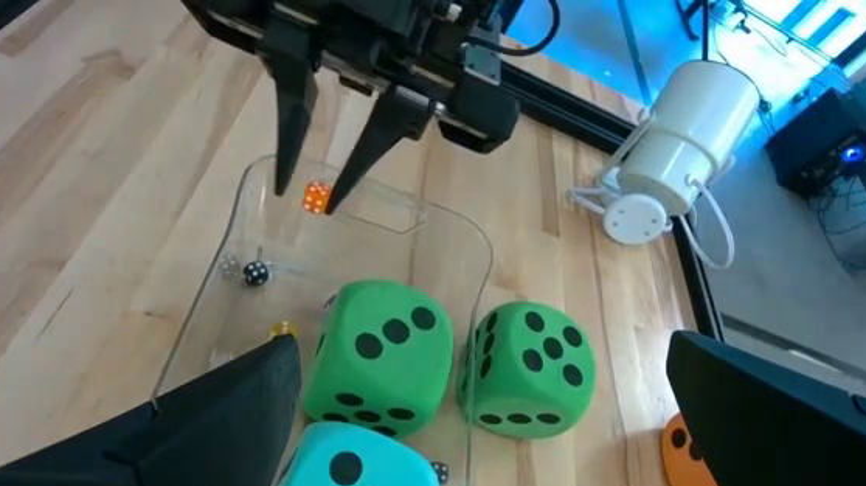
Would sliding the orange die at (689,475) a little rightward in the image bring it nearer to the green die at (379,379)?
no
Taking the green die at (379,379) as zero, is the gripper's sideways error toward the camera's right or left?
right
